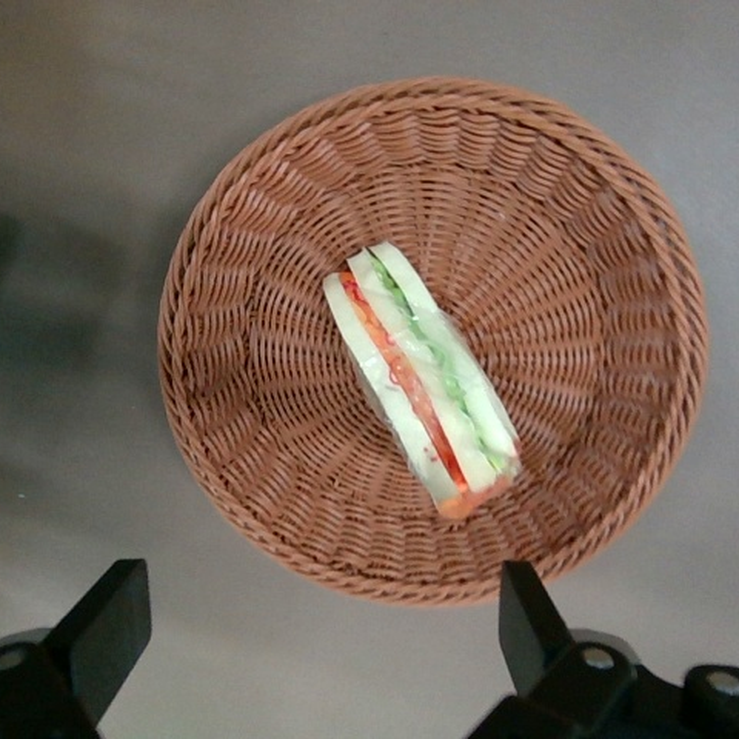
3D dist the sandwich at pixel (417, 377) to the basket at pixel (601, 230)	13.1 cm
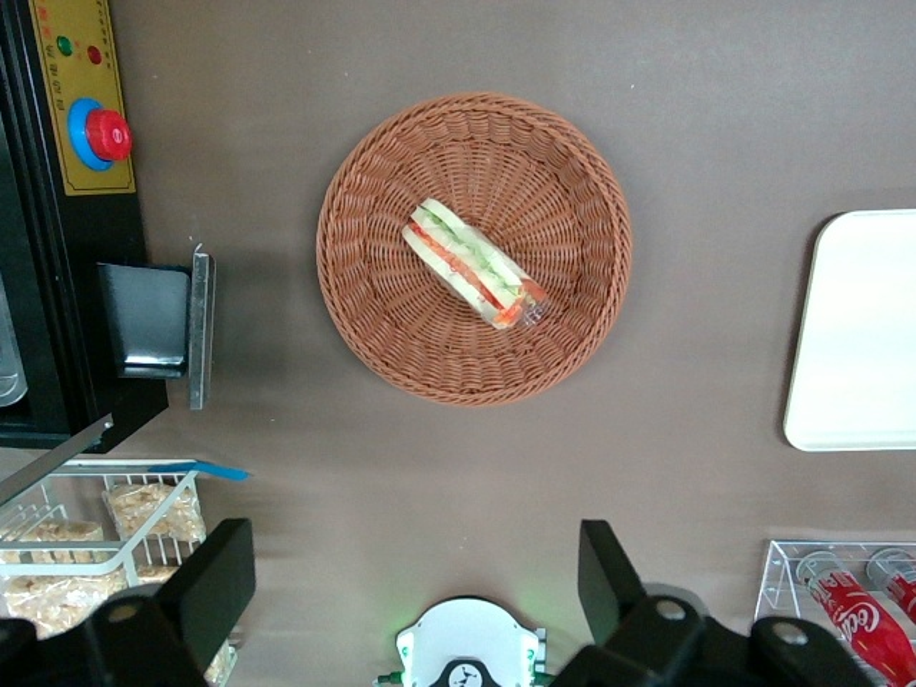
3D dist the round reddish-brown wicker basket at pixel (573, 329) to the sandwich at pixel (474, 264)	13.9 cm
